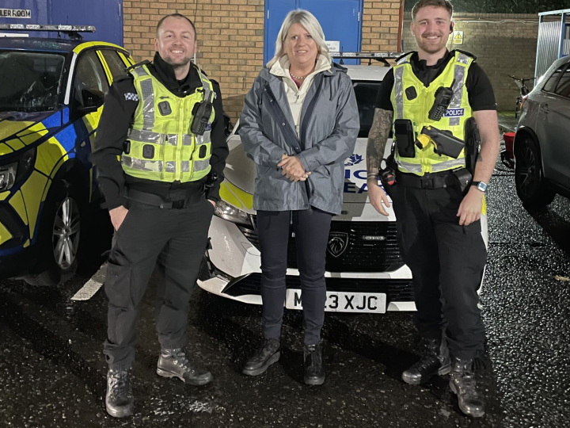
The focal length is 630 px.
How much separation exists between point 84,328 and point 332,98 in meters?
2.06

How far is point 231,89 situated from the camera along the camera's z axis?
968cm

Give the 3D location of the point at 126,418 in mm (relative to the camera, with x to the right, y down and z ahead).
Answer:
(-734, 943, 2917)

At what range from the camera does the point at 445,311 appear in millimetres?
3091

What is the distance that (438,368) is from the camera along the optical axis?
332 cm

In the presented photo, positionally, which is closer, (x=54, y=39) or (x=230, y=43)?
(x=54, y=39)

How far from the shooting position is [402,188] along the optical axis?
3124 millimetres

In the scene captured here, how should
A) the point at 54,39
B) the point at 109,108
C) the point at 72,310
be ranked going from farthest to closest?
1. the point at 54,39
2. the point at 72,310
3. the point at 109,108

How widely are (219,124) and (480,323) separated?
1.61m

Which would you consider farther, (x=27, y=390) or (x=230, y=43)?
(x=230, y=43)

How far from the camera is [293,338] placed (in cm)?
379

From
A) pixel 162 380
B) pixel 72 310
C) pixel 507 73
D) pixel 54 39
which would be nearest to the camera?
pixel 162 380

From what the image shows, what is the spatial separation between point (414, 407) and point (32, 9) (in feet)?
28.1

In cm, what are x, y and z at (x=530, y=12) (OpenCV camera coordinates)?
(1102, -903, 2866)

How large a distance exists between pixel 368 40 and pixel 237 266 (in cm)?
671

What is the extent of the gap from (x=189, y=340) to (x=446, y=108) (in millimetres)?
1970

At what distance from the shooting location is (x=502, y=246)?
18.7 ft

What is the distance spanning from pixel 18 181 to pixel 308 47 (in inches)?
77.5

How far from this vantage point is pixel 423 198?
3.04 m

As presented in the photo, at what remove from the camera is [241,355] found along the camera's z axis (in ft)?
11.7

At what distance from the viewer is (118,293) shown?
116 inches

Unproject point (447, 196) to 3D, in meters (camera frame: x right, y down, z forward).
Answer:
(0.76, -0.08, 3.00)
